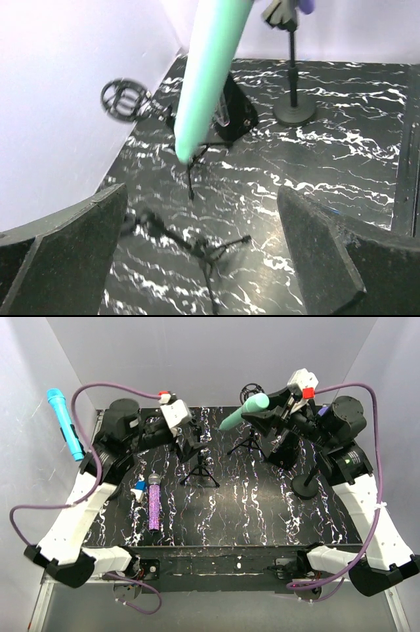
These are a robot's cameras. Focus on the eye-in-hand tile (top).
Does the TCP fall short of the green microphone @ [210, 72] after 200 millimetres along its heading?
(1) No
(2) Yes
1
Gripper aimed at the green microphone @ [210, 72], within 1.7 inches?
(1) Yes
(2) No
1
